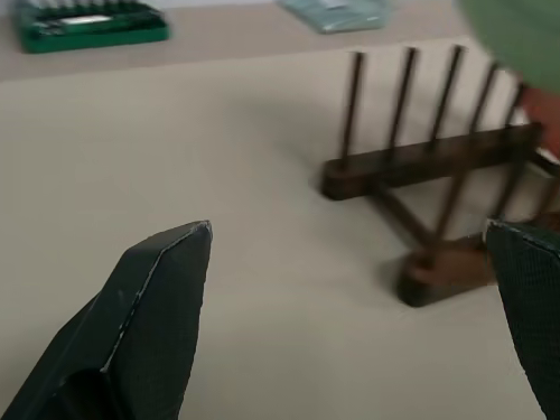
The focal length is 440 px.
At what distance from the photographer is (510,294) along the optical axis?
90 millimetres

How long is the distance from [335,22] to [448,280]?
1.555 feet

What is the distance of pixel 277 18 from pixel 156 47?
204 mm

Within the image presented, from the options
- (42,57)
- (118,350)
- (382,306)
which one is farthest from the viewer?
(42,57)

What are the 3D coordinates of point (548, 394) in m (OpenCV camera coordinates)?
(0.047, 0.033, 0.075)

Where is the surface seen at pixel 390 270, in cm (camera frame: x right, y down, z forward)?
(6.1, 3.3, 24.2)

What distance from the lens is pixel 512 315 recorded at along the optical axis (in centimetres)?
8.9

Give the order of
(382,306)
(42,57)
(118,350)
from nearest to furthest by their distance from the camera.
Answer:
(118,350)
(382,306)
(42,57)

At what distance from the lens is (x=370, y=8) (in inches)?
24.59

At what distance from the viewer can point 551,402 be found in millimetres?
74

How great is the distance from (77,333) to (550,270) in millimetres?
76

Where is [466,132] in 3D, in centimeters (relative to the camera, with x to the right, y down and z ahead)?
(15.8, -6.6, 36.3)

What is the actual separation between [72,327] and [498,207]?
20.9 centimetres

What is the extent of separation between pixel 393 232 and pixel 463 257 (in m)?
0.049

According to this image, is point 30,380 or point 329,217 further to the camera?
point 329,217

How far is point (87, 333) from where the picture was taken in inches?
2.48

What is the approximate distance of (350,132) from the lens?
27.4cm

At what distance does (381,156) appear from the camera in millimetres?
303

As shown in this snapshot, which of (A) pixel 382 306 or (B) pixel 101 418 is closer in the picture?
(B) pixel 101 418

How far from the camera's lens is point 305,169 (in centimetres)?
31.2

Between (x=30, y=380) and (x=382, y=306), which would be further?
(x=382, y=306)

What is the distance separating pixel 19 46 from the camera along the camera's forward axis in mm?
469
